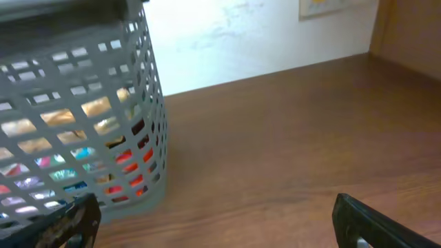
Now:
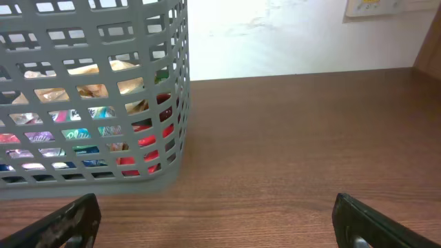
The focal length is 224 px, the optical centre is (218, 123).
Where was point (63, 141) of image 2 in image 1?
[52, 183]
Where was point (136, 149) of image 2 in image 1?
[121, 177]
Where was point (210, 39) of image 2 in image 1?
[178, 54]
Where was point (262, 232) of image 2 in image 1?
[246, 231]
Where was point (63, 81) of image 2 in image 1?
[44, 133]
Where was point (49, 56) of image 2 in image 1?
[28, 114]
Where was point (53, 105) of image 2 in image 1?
[37, 154]
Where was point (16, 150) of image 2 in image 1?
[7, 198]
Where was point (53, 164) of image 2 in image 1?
[45, 205]
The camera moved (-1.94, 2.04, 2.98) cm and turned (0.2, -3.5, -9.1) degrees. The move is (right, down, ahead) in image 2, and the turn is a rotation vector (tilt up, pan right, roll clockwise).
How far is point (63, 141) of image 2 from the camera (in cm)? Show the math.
In image 1: (52, 183)
Lens distortion: small
Corrected for the turn = (52, 183) rotated by (-0.2, 3.5, 9.1) degrees = (65, 156)
Shift in y = 156 - 141 = 15 px
Pixels from centre = 156 - 123 = 33 px
Depth = (focal length * move down - pixels from centre * move ahead) / shift = (224 * 2.04 - 33 * 2.98) / 15 = (456.96 - 98.34) / 15 = 358.62 / 15 = 23.9 cm
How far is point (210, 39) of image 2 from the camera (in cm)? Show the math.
In image 1: (178, 54)
Lens distortion: small
Corrected for the turn = (178, 54) rotated by (-0.2, 3.5, 9.1) degrees = (203, 51)
Shift in y = 51 - 39 = 12 px
Pixels from centre = 51 - 123 = -72 px
Depth = (focal length * move down - pixels from centre * move ahead) / shift = (224 * 2.04 - (-72) * 2.98) / 12 = (456.96 - (-214.56)) / 12 = 671.52 / 12 = 56.0 cm
